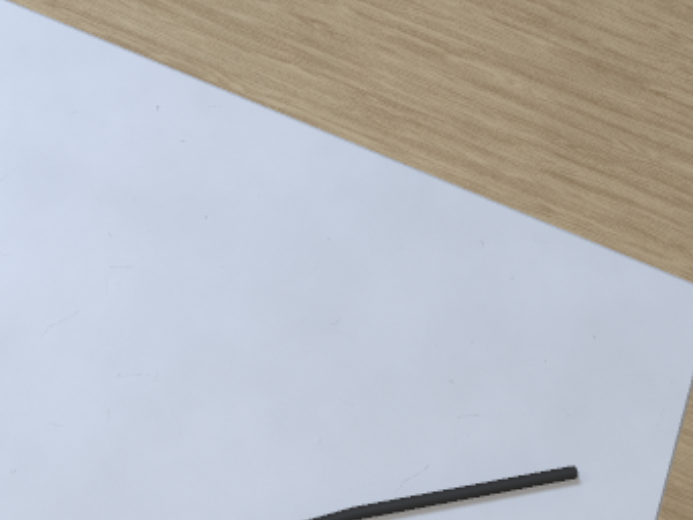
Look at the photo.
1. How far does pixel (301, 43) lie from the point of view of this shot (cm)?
149.6
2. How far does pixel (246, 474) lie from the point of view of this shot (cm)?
41.7
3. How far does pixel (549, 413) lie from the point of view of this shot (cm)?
44.3
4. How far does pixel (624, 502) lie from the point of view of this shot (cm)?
43.5
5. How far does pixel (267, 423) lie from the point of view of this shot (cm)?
42.4
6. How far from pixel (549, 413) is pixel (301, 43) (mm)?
1128
